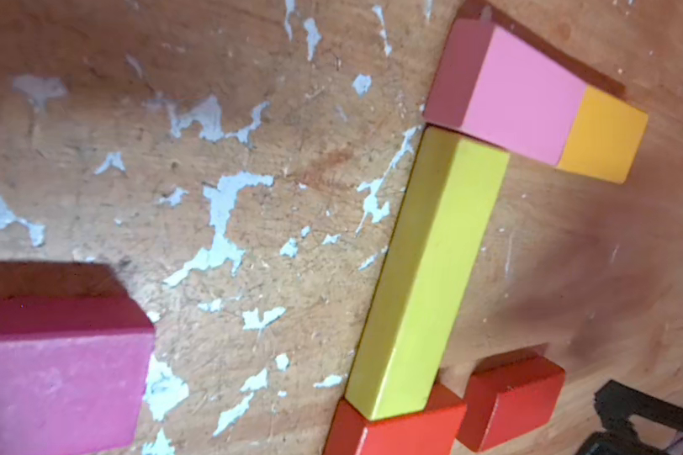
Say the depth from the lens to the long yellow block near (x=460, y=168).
Maybe 16.7 centimetres.
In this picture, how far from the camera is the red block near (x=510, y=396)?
24.3 centimetres.
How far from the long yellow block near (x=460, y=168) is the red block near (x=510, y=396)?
My estimate is 12.1 centimetres.
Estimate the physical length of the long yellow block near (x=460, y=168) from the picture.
About 8.8 centimetres.
